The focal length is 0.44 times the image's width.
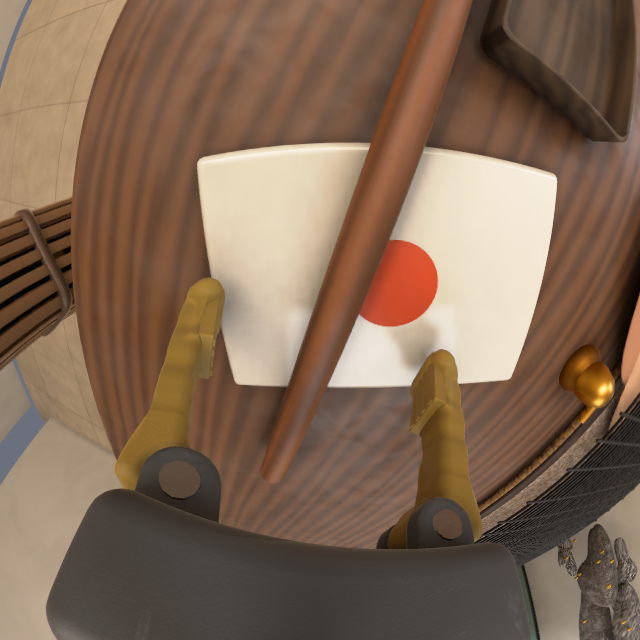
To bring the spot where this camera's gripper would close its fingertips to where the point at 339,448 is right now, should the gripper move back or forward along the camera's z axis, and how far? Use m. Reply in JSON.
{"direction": "forward", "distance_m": 0.065}

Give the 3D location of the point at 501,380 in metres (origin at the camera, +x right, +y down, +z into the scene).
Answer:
(0.118, 0.039, 0.155)

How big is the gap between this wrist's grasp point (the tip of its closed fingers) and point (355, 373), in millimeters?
33

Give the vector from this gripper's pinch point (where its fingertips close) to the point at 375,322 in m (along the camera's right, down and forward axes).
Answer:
(0.025, -0.008, 0.003)

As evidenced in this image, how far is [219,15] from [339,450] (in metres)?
0.288

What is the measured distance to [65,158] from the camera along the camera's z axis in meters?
0.697

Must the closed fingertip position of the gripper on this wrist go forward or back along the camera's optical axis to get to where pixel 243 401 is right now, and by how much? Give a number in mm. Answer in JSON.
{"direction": "forward", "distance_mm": 47}

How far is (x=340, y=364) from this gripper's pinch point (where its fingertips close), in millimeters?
24

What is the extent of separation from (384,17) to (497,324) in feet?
0.553

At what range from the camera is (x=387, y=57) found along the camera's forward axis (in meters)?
0.085

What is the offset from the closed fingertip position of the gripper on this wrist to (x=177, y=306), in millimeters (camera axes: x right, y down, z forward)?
(-86, -17, 15)

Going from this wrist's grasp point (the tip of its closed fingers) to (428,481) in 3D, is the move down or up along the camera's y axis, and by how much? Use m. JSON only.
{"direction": "down", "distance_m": 0.044}

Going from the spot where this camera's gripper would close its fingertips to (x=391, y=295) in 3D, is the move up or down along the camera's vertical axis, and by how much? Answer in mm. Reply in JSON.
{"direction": "up", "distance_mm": 21}

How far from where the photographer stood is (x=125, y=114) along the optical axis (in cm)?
9.7

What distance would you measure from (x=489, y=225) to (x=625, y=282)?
0.487ft

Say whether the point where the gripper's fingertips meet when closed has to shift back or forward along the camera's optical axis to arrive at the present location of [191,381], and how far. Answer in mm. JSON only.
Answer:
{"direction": "back", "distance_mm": 59}

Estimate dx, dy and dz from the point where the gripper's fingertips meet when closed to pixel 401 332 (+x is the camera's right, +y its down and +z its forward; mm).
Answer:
(39, -3, 5)

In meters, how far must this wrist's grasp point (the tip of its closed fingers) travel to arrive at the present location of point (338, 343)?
0.013

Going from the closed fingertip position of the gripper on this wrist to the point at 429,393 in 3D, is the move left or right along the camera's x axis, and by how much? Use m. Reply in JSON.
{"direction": "right", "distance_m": 0.042}

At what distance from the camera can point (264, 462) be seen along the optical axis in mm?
180
